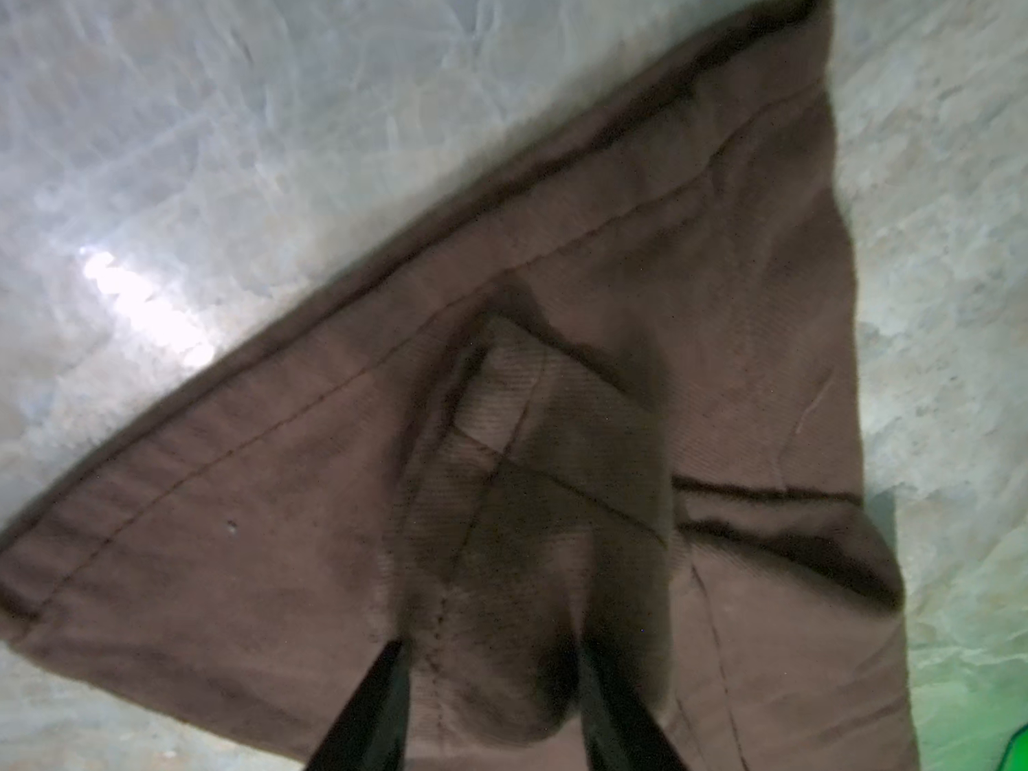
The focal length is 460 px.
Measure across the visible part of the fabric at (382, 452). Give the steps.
True size ≈ 21.1 cm
Edge pixels: (44, 495), (855, 394)
Apparent size = √((855 − 44)² + (495 − 394)²) = 817 px
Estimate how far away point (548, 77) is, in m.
0.083
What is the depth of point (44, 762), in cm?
15.4
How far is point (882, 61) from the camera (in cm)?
9.3
